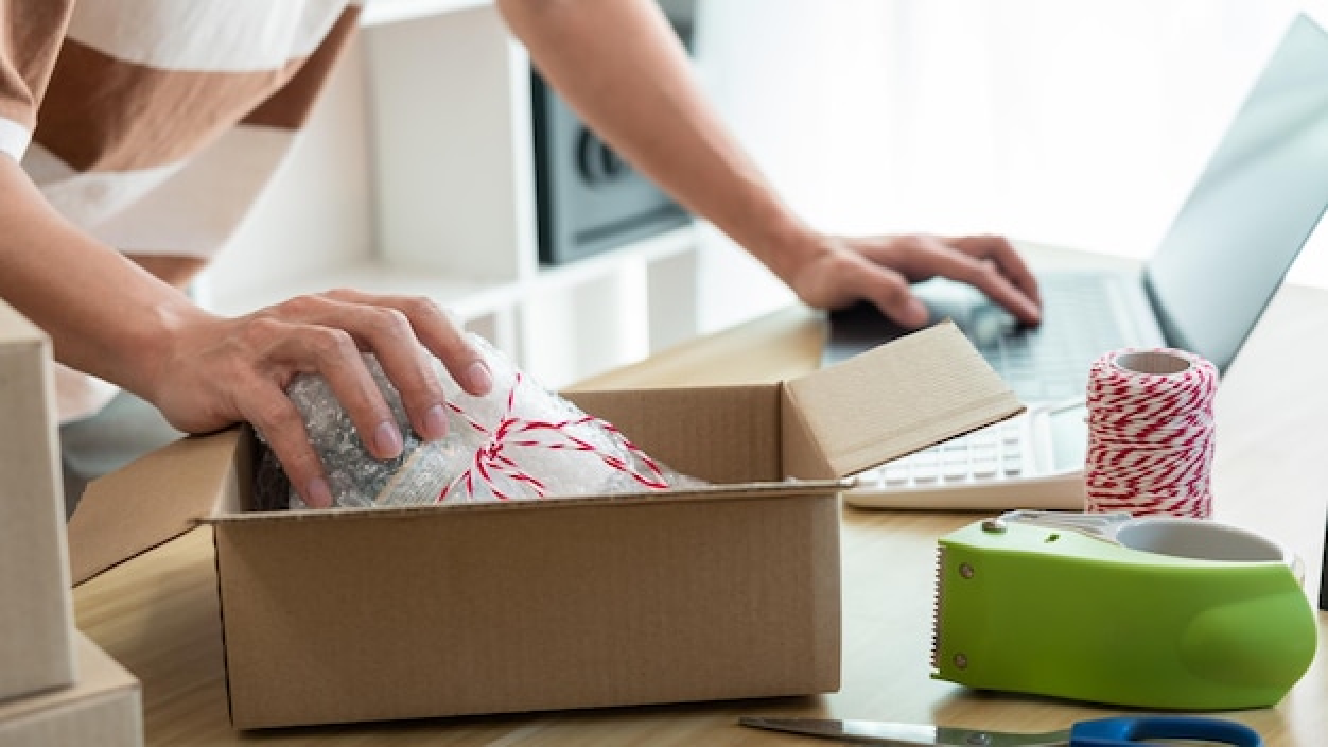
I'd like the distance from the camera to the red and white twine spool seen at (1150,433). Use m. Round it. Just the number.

1.3

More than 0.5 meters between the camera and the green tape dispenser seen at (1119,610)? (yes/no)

Yes

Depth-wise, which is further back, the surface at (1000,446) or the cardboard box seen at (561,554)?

surface at (1000,446)

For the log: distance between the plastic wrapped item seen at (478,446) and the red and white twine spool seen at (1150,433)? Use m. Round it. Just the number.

0.3

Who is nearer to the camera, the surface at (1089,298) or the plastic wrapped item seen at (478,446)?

plastic wrapped item seen at (478,446)

